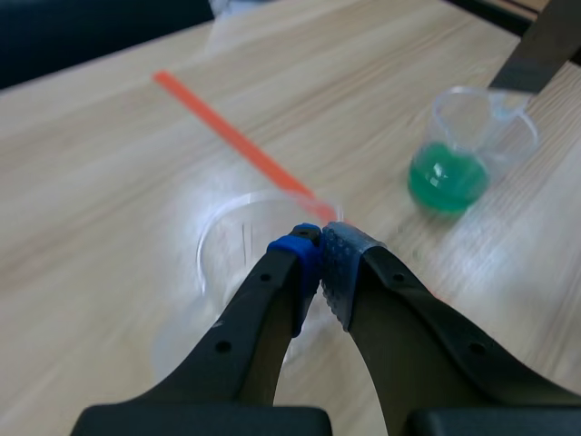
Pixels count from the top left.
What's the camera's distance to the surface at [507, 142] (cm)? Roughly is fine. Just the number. 34
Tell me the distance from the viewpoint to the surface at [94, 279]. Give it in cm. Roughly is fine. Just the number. 28
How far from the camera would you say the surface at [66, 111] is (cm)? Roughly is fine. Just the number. 38
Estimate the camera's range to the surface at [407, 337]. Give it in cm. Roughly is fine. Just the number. 7
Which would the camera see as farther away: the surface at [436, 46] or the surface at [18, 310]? surface at [436, 46]
